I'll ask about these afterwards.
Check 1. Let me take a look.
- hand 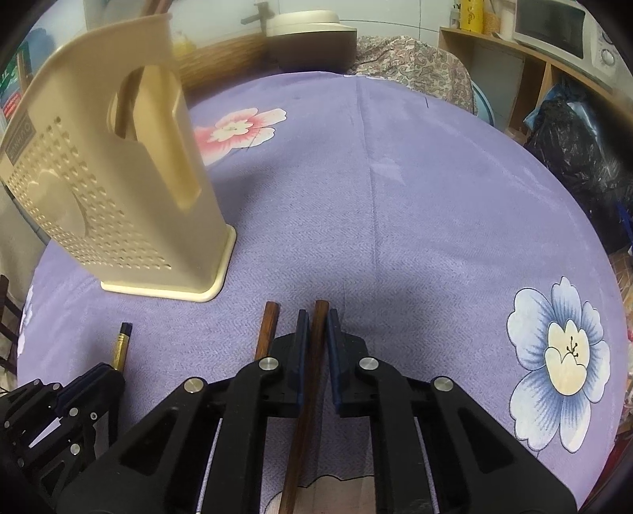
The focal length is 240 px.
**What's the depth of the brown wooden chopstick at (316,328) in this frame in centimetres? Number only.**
12.4

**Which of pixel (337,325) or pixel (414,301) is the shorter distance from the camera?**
pixel (337,325)

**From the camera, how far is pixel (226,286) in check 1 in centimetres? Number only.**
14.6

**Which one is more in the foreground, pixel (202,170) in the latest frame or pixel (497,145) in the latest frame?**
pixel (202,170) in the latest frame

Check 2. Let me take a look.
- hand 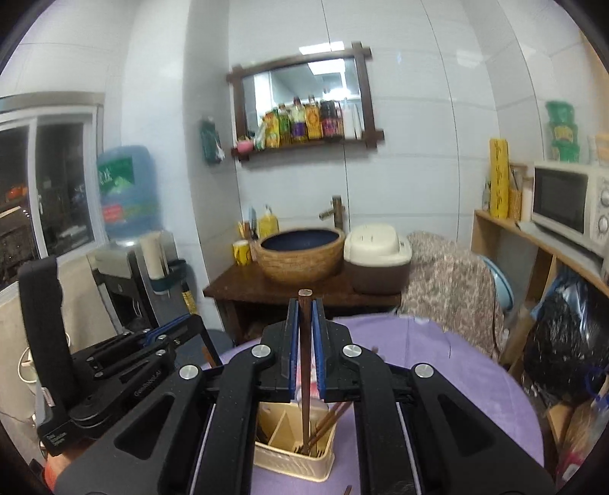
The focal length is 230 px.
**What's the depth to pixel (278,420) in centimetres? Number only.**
26.1

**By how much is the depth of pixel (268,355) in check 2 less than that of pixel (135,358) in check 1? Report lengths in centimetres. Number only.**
4.3

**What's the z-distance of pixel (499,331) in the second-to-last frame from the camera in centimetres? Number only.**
11.1

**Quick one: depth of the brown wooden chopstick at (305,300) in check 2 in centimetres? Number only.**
11.6

